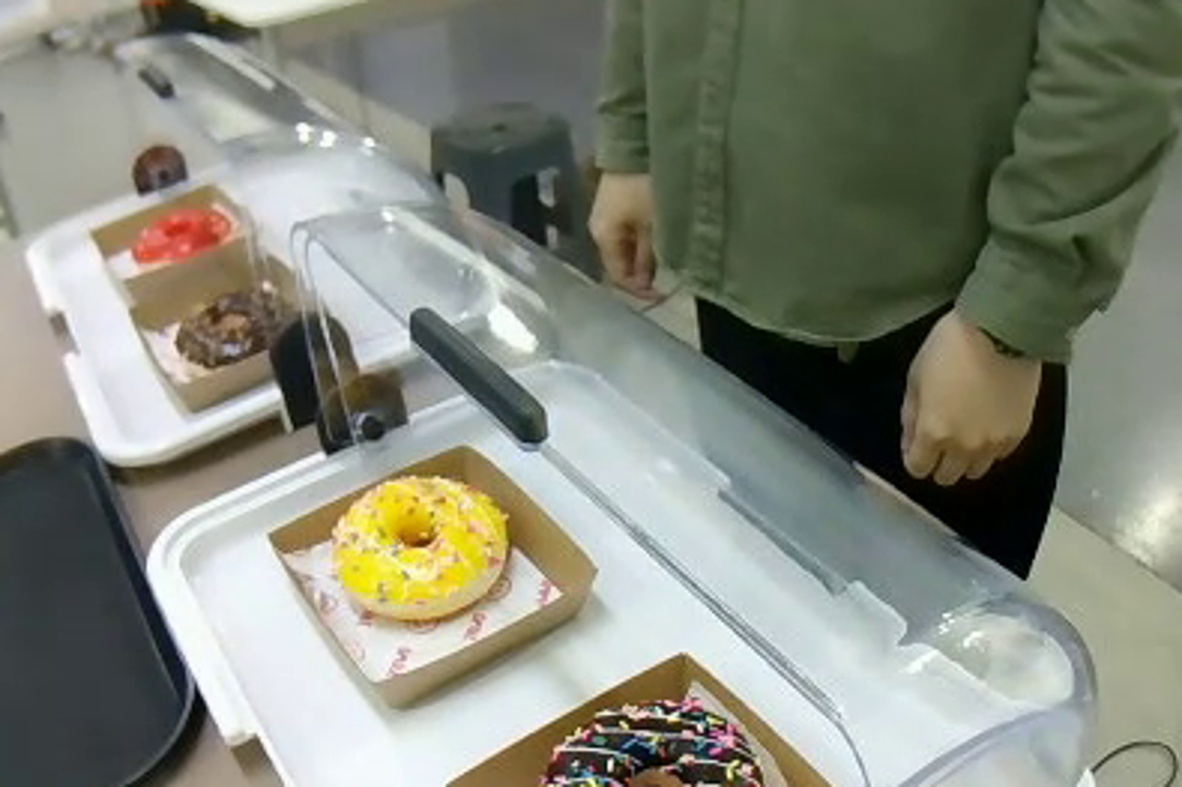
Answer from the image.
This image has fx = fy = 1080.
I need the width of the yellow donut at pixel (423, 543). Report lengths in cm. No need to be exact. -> 9
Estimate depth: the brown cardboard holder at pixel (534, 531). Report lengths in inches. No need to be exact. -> 23
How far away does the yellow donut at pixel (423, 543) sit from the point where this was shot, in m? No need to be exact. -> 0.58
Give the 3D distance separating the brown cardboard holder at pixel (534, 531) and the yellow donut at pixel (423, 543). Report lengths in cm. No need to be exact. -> 6
